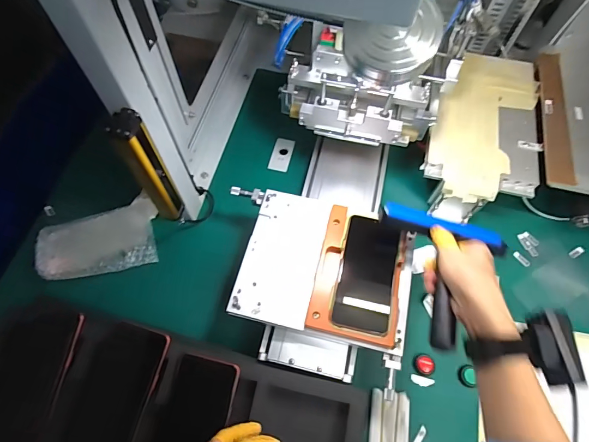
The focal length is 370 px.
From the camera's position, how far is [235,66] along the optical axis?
760 mm

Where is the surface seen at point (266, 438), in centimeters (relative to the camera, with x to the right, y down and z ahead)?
(-2.8, 21.9, 37.0)

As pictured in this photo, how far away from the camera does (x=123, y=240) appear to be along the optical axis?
2.092 feet

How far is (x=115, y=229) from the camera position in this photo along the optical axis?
0.647 meters

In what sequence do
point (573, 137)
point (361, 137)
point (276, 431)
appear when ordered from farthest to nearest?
1. point (573, 137)
2. point (361, 137)
3. point (276, 431)

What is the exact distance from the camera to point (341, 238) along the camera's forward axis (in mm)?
527

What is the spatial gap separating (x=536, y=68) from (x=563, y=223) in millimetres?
286

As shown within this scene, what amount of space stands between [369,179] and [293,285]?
235 millimetres

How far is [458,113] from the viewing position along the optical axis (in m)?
0.637

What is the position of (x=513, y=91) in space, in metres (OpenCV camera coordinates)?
(0.391, -0.231, 0.656)

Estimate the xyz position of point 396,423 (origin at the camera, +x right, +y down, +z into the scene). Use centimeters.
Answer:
(14.7, 29.2, 53.0)

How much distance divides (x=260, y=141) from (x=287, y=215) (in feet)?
0.819

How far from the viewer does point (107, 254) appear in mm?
620

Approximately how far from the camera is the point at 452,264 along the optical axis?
395 millimetres

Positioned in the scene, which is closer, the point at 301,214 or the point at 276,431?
the point at 276,431

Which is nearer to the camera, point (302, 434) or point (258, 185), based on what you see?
point (302, 434)

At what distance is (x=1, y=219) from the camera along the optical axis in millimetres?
1503

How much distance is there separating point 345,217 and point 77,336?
386 mm

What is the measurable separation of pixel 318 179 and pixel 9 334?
21.60 inches

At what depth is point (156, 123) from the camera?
46.5 cm

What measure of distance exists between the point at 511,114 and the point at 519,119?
15mm

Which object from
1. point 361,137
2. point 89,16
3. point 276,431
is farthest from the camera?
point 361,137

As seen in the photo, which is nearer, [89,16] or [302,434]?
[89,16]
